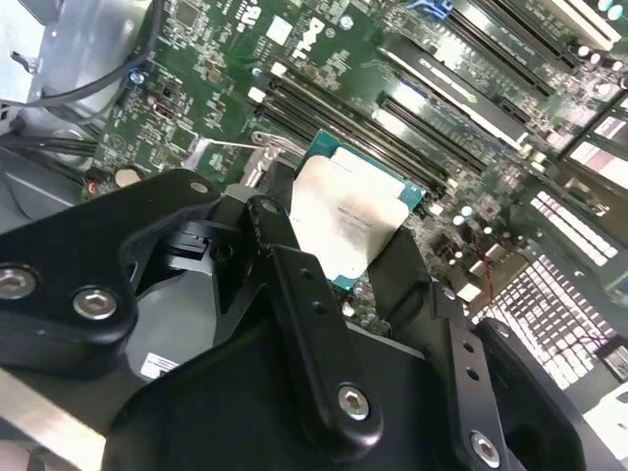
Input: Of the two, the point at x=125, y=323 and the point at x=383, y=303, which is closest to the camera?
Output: point at x=125, y=323
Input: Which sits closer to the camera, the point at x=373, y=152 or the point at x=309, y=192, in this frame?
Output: point at x=309, y=192
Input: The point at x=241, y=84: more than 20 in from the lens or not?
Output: no
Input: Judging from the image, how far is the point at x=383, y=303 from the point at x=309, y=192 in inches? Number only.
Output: 1.8
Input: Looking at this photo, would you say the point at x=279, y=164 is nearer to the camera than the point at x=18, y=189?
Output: yes
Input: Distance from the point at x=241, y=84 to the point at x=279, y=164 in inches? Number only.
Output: 5.5
